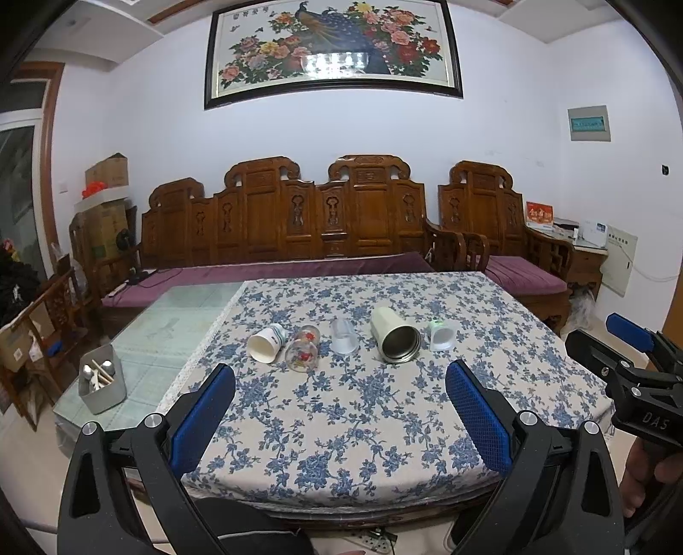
In terms of distance from the camera, does the surface at column 396, row 178 exceed the surface at column 414, row 347? Return a boolean.

true

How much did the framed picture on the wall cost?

The photo can't tell.

Report the depth value at the white paper cup seen at column 266, row 343. Use centimeters. No need to be exact. Leave out the unit.

54

Which lies at a shorter distance from the camera: the flowered tablecloth seen at column 342, row 427 or the surface at column 372, row 284?

flowered tablecloth seen at column 342, row 427

So how far away from us is the surface at column 352, row 216 in this picture (centimeters)? No need to be exact. Leave out the unit.

160

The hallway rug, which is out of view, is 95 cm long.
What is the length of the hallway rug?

95 cm.

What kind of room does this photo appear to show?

It appears to be a living room with carved wooden seating.

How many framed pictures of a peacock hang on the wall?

One.

